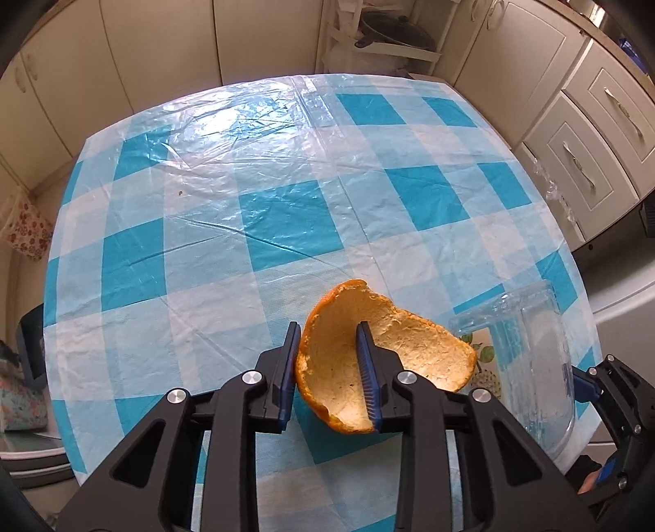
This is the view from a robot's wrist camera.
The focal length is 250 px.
the spot at 535,321 z distance from camera (cm) ... 14.6
the spot at 511,193 z distance from camera (cm) ... 19.7
the spot at 387,163 z distance from camera (cm) ... 18.4
the spot at 184,136 z distance from camera (cm) ... 17.4
the spot at 262,56 z distance from camera (cm) ... 65.2
the spot at 165,309 z distance from camera (cm) ... 12.3
